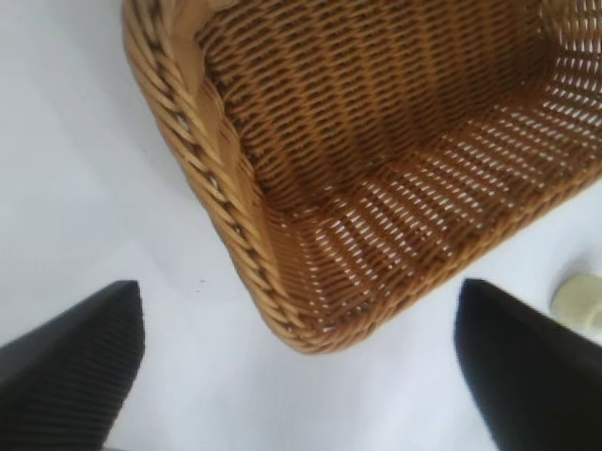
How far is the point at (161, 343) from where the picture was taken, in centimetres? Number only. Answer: 29.9
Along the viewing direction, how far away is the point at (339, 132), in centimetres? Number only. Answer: 28.3
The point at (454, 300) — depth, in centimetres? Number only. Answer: 40.8
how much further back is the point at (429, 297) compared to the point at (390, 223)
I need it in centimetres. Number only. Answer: 11.5
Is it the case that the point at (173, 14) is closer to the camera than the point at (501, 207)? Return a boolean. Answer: true
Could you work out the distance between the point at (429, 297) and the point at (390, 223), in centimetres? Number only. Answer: 14.1
